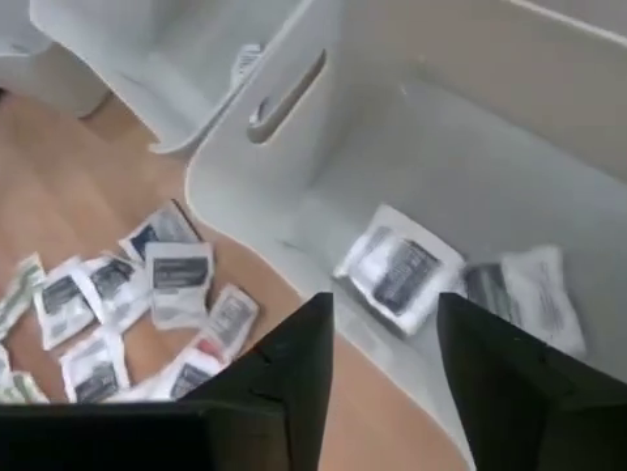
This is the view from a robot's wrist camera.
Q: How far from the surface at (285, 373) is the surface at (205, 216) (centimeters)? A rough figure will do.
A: 13
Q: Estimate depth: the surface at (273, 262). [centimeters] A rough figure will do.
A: 19
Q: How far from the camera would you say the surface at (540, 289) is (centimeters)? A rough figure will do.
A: 18
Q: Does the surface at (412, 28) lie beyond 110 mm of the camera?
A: Yes
